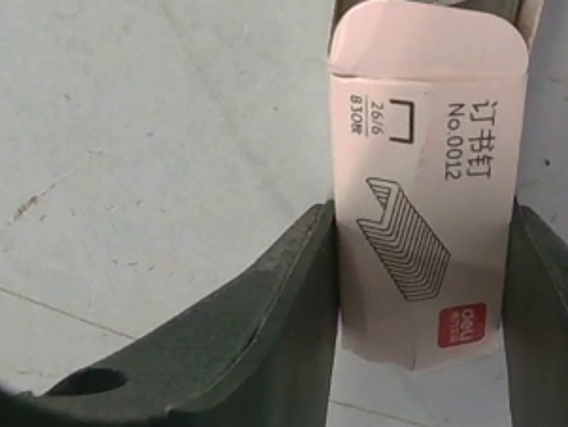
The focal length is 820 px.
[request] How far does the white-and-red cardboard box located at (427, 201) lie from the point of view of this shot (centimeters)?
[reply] Around 12.5 centimeters
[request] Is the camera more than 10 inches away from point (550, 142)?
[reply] Nope
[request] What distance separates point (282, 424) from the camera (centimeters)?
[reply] Around 8.9 centimeters
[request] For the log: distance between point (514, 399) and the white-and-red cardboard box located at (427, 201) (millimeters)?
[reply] Around 33 millimeters
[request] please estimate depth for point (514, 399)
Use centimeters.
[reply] Around 12.4 centimeters
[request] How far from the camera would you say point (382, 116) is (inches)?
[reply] Around 4.7 inches
